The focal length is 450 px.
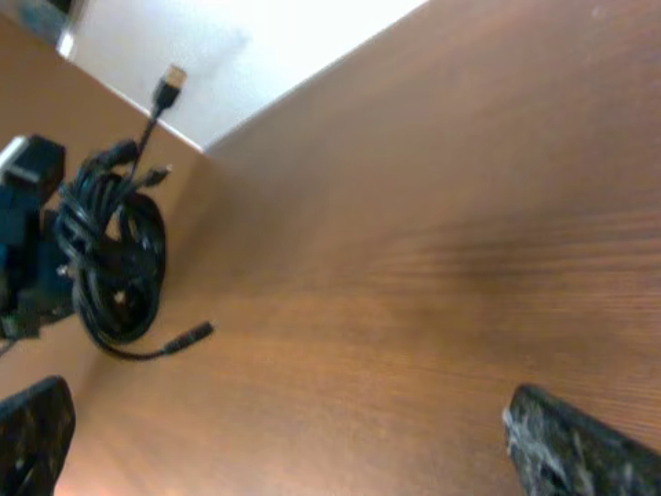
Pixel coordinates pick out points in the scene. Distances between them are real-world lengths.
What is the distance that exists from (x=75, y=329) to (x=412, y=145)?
2.550 feet

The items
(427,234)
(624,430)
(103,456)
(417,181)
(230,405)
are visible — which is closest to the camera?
(624,430)

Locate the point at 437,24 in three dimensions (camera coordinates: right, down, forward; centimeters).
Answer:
(12.4, -26.2, 53.1)

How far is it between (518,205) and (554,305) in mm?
81

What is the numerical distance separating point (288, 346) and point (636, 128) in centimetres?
31.7

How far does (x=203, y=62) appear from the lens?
2.689ft

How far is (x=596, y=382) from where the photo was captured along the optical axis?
0.229 metres

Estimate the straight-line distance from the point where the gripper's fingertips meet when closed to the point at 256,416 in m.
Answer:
0.346

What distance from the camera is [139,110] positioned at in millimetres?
1016

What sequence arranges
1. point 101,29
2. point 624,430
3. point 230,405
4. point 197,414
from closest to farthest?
point 624,430 → point 230,405 → point 197,414 → point 101,29

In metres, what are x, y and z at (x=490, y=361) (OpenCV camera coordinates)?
(0.095, 0.068, 0.274)

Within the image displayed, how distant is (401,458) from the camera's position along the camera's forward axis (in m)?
0.284

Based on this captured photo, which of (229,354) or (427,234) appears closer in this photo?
(427,234)

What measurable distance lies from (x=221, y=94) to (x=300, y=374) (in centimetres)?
68.0

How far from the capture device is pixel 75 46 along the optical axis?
0.894 m

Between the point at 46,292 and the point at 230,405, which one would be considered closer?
the point at 46,292

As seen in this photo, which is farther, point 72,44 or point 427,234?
point 72,44

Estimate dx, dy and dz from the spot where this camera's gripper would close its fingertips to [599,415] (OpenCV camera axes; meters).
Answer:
(0.135, 0.045, 0.126)

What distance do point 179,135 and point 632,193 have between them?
100.3 centimetres

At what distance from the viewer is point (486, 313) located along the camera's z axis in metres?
0.292

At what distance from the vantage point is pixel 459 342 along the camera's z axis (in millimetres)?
296

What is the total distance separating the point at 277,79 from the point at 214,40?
12.8 centimetres

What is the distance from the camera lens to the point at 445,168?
393 millimetres

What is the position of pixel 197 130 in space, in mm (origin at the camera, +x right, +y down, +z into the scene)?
(-315, -278, 1033)

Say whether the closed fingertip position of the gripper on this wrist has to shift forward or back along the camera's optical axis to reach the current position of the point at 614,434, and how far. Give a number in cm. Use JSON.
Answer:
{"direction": "back", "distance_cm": 2.0}

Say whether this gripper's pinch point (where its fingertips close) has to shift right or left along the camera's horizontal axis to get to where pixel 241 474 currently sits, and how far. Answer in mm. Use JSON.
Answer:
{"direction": "left", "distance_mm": 70}

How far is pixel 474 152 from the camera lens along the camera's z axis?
0.375 metres
